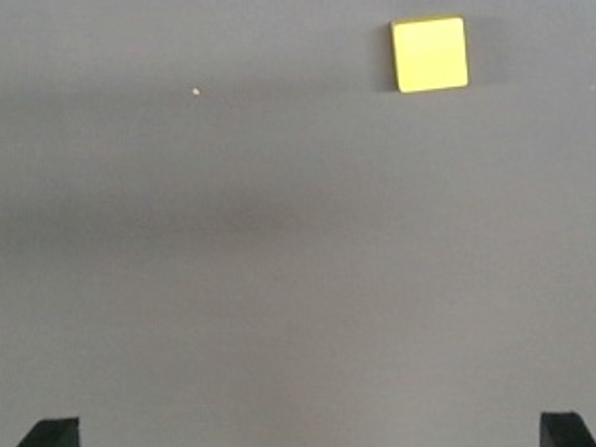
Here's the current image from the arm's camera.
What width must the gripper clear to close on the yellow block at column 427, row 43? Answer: Around 5.1 cm across.
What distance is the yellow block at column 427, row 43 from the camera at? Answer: I'd say 56.1 cm.
